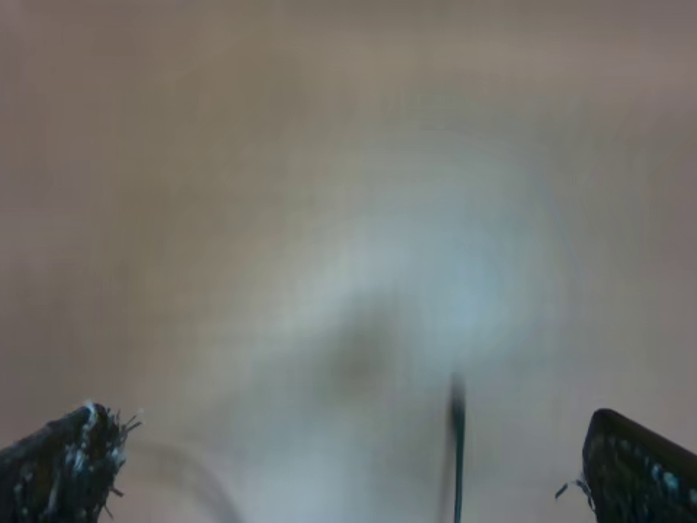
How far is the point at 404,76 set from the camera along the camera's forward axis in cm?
36.7

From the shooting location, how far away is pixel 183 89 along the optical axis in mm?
380

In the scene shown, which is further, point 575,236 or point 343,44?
point 343,44

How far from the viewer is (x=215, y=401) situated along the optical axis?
13.47 inches

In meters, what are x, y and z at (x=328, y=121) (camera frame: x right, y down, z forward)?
(-0.015, -0.109, 0.367)

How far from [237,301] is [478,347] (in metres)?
0.179

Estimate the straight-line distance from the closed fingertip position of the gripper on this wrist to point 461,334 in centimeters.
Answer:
25.4

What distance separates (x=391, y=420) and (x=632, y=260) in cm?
20.8

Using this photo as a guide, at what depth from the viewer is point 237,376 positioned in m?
0.344

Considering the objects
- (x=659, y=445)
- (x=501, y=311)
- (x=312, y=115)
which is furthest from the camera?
(x=312, y=115)

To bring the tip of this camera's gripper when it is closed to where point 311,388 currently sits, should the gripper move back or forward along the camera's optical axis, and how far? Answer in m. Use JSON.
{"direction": "forward", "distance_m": 0.243}

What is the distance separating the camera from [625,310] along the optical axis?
0.330 meters

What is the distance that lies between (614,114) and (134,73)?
0.381 m

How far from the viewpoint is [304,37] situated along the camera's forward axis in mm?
379

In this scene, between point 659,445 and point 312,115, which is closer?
point 659,445

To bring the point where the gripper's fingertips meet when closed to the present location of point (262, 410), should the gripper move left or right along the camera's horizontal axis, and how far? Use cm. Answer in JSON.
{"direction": "left", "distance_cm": 6.3}

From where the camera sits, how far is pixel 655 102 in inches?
13.75

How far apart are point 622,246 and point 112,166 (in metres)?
0.393

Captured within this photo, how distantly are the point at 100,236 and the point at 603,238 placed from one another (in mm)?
379

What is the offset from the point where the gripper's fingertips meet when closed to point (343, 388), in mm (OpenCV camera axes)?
(-5, 56, 242)

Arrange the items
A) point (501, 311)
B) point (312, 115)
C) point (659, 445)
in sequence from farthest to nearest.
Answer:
point (312, 115) → point (501, 311) → point (659, 445)

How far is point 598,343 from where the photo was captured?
1.075 feet

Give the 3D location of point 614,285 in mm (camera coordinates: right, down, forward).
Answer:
(191, 17, 333)

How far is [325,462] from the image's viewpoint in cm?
33.0

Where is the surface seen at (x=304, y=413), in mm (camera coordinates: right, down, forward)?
(-31, 108, 336)

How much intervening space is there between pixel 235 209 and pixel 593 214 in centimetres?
26.7
